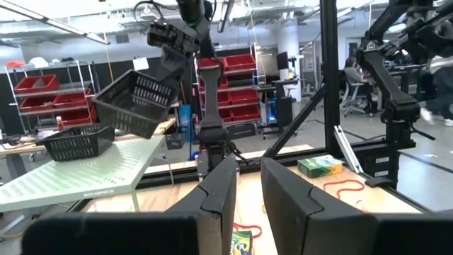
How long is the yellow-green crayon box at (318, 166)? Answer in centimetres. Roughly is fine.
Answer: around 12 centimetres
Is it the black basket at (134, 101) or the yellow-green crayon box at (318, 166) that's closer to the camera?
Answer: the black basket
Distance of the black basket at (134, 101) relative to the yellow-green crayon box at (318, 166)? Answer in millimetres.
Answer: around 485 millimetres
